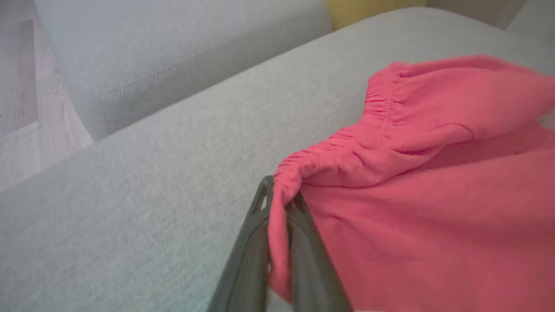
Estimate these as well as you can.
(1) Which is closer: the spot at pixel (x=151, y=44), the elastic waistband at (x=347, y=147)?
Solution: Going with the elastic waistband at (x=347, y=147).
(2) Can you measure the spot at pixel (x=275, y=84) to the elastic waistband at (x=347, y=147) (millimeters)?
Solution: About 141 millimeters, straight-line.
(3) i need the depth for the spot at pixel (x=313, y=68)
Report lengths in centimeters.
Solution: The depth is 26.1 centimeters.
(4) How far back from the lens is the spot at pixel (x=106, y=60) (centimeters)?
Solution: 32.3 centimeters.
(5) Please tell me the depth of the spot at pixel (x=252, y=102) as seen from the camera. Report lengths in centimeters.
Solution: Somewhere near 22.2 centimeters.
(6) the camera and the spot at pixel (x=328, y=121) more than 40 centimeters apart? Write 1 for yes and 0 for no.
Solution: 0
